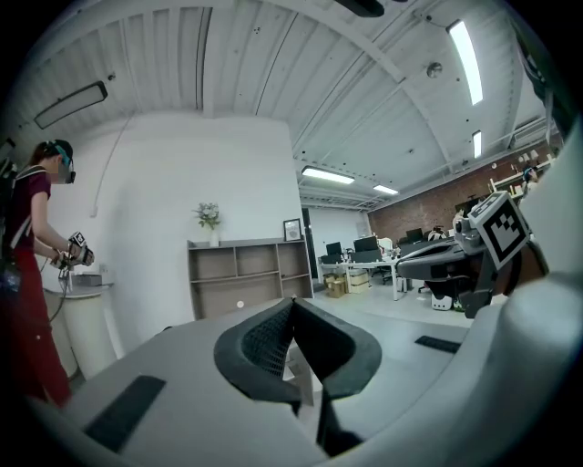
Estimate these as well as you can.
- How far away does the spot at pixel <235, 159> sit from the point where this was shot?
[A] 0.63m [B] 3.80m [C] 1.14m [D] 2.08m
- [C]
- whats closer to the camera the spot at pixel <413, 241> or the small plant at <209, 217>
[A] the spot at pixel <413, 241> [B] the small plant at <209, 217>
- [B]
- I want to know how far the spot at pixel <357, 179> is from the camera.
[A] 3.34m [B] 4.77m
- [A]
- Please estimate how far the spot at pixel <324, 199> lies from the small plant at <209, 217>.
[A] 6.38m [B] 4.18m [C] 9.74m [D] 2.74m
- [B]
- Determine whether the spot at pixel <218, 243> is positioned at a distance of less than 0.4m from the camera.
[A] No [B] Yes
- [A]
